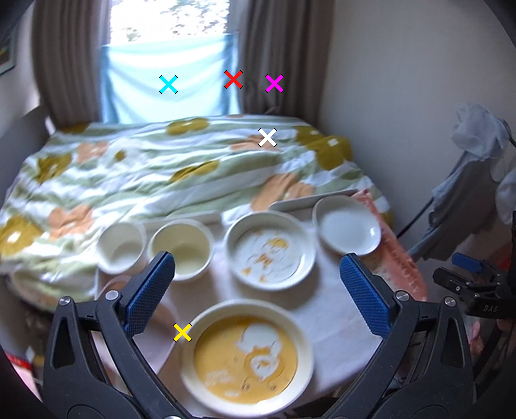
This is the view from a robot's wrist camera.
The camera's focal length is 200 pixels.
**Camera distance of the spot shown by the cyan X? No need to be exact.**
About 113 centimeters

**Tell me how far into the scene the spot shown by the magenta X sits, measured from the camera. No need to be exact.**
About 119 centimeters

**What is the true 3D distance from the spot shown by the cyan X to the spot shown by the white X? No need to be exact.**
About 84 centimeters

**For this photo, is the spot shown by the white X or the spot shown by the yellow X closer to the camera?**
The spot shown by the yellow X

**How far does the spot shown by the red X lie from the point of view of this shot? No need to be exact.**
About 128 centimeters

